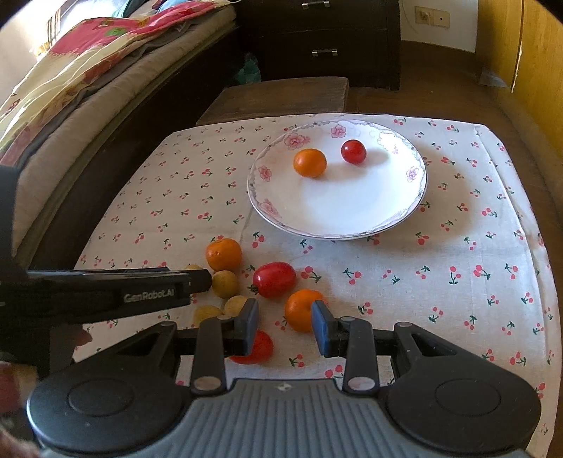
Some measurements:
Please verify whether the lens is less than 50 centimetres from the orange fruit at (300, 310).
Yes.
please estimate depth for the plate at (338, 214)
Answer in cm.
25.7
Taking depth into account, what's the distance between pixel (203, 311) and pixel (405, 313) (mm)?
168
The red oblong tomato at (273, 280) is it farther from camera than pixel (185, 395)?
Yes.
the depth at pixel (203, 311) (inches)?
8.3
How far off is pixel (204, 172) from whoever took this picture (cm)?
35.7
